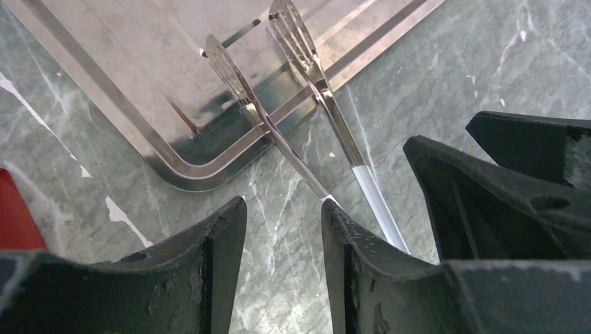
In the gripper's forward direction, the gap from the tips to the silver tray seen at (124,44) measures 13.8 centimetres.
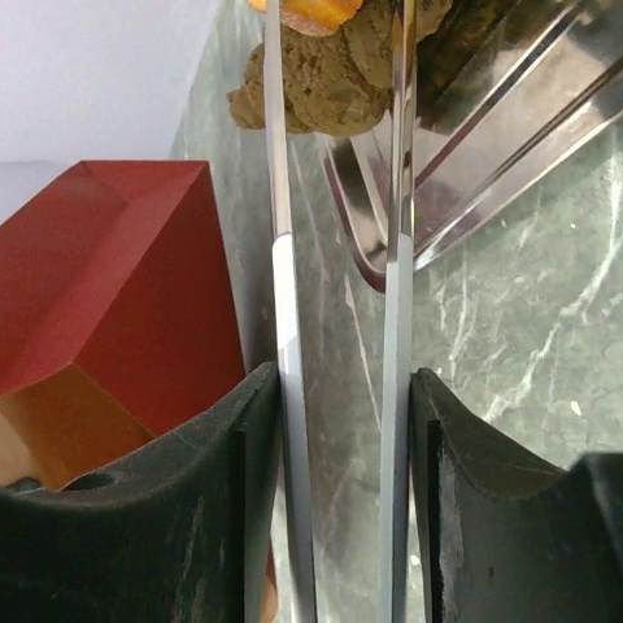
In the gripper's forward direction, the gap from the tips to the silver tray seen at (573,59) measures 9.5 centimetres.
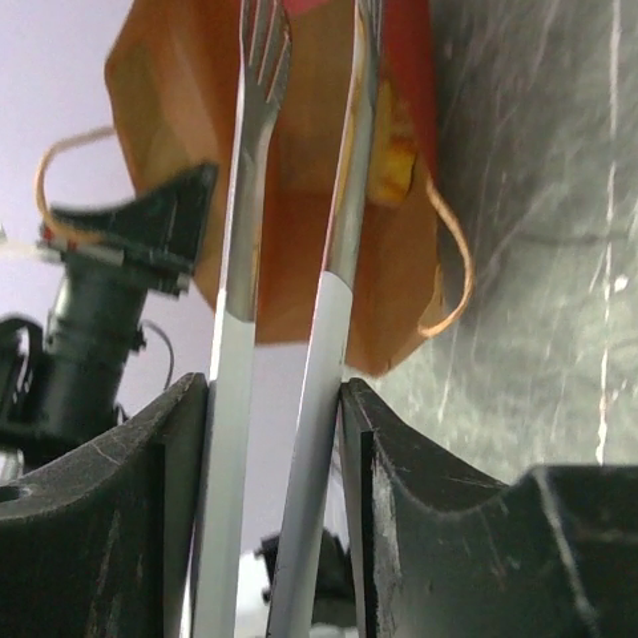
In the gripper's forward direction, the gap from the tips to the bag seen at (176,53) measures 28.2 centimetres.
